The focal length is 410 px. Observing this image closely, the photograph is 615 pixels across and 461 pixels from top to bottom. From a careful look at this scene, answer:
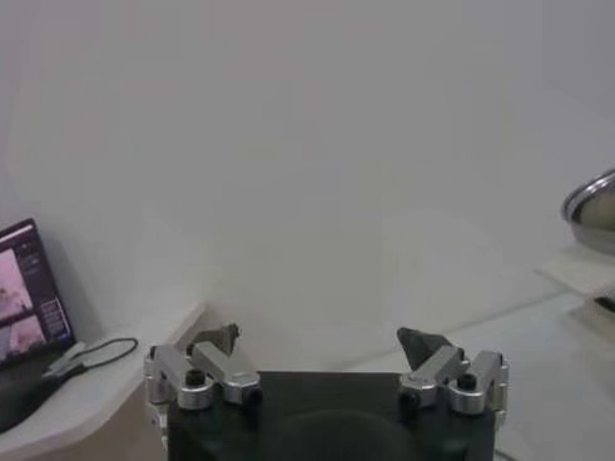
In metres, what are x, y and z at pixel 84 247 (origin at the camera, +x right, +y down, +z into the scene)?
(-0.415, 0.031, 0.757)

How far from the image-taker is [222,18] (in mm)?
647

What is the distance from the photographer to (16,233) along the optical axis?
0.737m

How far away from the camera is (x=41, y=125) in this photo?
0.722 meters

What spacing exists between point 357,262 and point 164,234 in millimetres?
344

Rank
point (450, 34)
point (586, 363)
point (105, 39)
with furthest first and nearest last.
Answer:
point (105, 39) → point (450, 34) → point (586, 363)

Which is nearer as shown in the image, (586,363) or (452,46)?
(586,363)

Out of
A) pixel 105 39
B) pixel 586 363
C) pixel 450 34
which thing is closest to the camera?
pixel 586 363

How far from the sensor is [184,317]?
2.240 feet

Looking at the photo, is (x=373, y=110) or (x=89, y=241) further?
(x=89, y=241)

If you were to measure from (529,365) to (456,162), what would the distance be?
30.8 cm

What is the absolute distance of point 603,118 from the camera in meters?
0.604

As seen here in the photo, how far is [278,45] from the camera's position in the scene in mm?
645

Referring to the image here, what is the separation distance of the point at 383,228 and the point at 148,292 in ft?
1.454

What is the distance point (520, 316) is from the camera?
649 mm

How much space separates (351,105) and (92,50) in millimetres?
445

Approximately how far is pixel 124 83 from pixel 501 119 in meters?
0.611

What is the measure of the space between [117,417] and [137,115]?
0.593 m

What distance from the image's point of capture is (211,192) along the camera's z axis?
2.316 ft

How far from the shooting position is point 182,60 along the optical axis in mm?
669

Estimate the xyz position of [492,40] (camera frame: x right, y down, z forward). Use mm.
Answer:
(272, -278, 604)

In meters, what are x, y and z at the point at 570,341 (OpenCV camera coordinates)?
(0.352, 0.148, 0.550)

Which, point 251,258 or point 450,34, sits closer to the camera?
point 450,34
